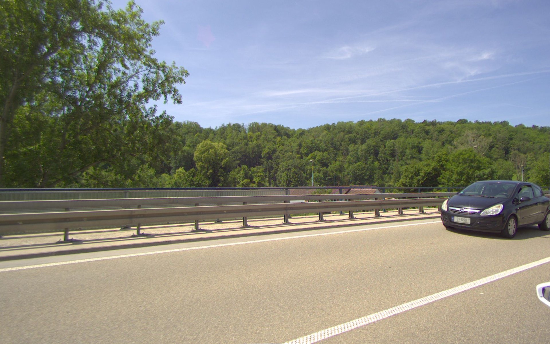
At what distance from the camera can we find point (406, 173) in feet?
248

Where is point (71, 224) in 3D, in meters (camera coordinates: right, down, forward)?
(-4.74, 1.13, 6.50)

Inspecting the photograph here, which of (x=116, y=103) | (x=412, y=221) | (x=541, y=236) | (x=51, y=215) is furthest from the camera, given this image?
(x=116, y=103)

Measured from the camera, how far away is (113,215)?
19.5 feet

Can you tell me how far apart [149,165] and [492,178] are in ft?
175

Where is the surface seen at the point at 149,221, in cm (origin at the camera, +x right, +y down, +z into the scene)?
(-339, 122, 751)

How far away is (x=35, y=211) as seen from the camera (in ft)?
17.4

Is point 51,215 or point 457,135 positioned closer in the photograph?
point 51,215

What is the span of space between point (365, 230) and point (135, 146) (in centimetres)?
1645

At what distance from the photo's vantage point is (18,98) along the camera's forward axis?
16.3 metres

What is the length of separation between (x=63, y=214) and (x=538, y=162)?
74516 mm

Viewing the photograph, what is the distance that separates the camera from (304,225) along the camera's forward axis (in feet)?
25.6

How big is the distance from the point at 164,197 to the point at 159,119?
43.0 ft

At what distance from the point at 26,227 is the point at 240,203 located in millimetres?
4646

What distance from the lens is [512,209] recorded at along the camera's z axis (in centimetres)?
771

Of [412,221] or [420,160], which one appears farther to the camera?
[420,160]

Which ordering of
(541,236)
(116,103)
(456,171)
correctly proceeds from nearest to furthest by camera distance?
(541,236) → (116,103) → (456,171)

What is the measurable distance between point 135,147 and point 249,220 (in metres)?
13.6

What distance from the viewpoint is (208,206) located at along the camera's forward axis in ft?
23.0

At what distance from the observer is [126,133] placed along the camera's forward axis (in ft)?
64.8

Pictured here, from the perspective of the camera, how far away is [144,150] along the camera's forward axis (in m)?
19.2

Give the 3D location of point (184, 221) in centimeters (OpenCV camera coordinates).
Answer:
(-256, 124, 776)

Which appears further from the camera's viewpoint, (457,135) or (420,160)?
(420,160)
